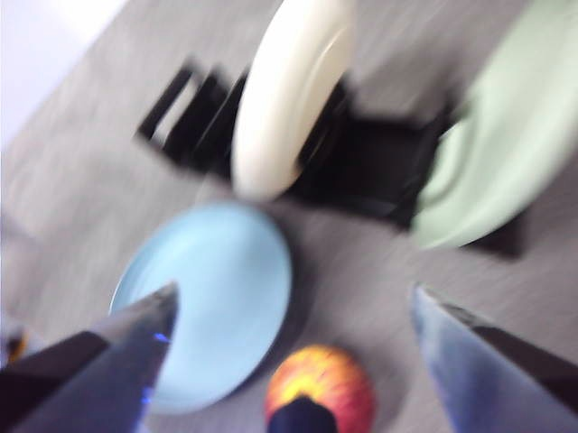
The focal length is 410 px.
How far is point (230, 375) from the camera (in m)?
0.35
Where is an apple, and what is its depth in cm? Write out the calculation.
Position in the image: (321, 389)
Endpoints: (272, 378), (373, 396)
Size in pixels = sqrt((373 - 272)^2 + (396 - 378)^2) = 103 px
Actual size: about 7.0 cm
Distance from the camera = focal length * actual size / size in pixels = 410 * 7.0 / 103 = 27.9 cm
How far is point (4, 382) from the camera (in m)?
0.06
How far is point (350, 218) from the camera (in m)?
0.39
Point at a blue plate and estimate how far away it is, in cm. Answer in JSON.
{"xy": [212, 292], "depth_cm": 40.5}
